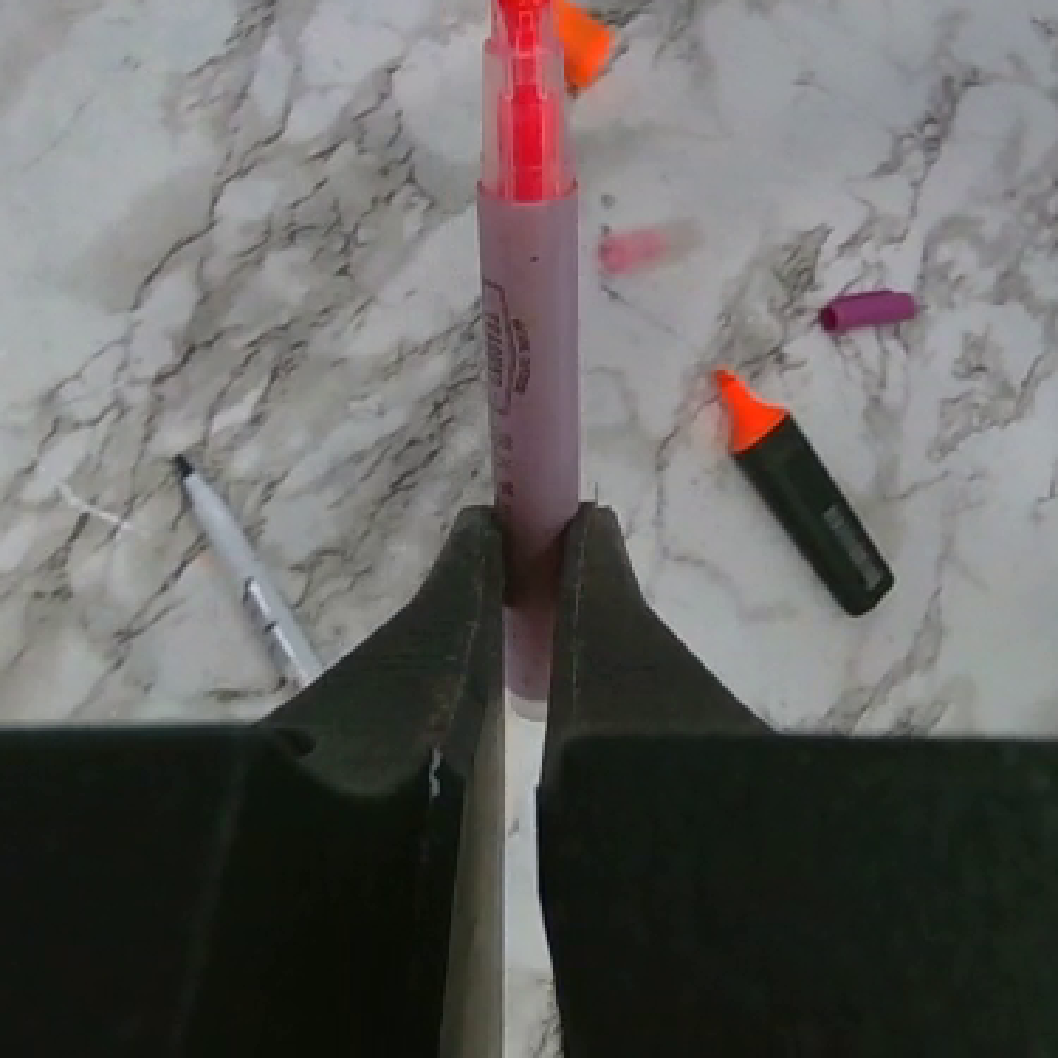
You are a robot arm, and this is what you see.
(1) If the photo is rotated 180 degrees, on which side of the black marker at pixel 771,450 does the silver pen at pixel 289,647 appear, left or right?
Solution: Right.
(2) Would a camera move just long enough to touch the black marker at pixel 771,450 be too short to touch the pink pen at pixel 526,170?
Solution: No.
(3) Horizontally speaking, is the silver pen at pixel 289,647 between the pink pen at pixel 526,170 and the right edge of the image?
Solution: No.
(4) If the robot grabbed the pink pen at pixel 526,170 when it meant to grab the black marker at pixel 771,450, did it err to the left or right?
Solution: Left.
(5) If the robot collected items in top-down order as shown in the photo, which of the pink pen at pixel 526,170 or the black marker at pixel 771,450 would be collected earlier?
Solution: The pink pen.
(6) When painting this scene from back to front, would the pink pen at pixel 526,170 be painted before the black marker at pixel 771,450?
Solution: No.
